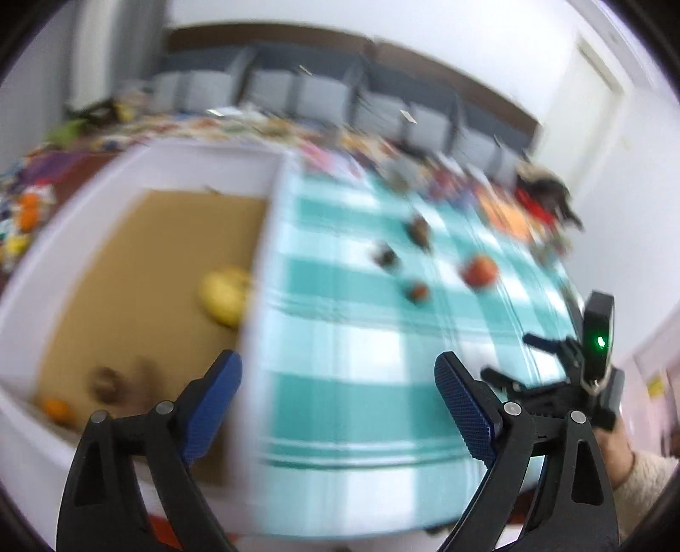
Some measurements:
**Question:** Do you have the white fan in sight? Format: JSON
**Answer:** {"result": false}

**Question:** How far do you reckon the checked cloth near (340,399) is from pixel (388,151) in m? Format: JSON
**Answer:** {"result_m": 1.134}

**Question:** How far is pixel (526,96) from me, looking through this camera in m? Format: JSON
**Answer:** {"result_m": 1.144}

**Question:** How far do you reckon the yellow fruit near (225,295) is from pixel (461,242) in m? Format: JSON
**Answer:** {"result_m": 0.500}

